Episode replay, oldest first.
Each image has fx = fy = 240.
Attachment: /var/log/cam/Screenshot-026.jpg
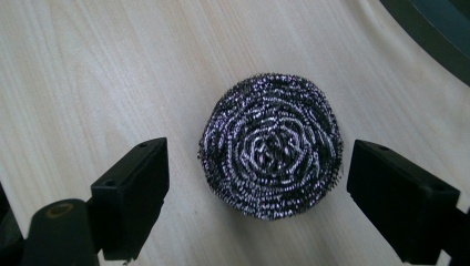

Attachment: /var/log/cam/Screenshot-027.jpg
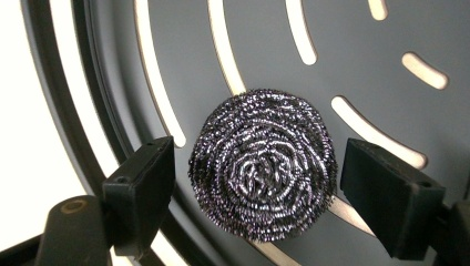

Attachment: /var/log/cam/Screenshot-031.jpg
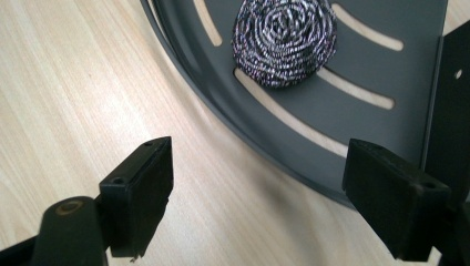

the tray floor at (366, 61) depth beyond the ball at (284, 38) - 3 cm.
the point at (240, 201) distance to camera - 17 cm.
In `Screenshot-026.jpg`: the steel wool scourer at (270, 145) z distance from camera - 9 cm.
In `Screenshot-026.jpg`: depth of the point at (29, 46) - 14 cm.
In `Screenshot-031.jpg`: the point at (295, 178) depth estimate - 16 cm.
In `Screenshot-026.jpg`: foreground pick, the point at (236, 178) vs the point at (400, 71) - The point at (236, 178).
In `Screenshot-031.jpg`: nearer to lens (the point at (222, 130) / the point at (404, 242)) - The point at (404, 242).
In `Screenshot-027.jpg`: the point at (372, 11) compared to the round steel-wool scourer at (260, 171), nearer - The round steel-wool scourer at (260, 171).
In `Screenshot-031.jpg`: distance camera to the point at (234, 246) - 16 cm.
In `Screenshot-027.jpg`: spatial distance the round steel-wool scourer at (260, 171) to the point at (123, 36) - 10 cm.
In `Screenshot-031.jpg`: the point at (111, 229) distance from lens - 6 cm.
